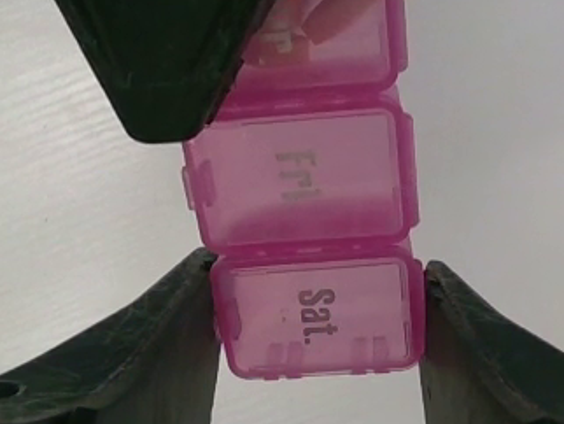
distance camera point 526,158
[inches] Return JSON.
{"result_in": 12.4}

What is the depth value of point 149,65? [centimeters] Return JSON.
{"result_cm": 10.3}

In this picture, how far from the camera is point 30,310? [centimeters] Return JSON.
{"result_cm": 30.9}

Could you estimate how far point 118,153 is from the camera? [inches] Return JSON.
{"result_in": 11.7}

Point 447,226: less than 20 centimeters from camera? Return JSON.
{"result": false}

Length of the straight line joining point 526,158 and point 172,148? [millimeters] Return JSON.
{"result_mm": 163}

